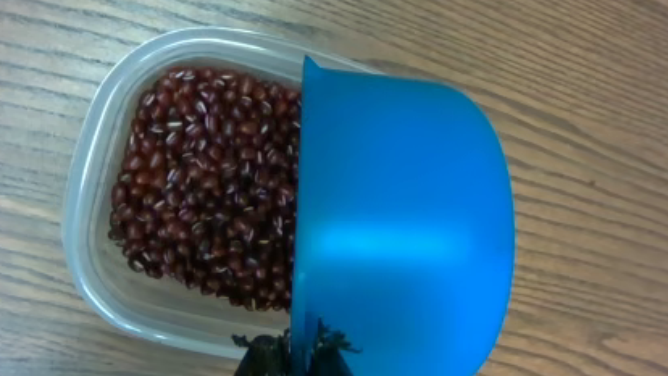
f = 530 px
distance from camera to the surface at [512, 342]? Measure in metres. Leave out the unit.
0.330
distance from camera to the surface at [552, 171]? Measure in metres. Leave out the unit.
0.317
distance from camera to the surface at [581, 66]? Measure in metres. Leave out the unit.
0.310
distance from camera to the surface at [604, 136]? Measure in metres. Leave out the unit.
0.324
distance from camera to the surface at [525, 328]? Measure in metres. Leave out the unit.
0.331
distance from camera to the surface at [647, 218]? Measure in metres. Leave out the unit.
0.346
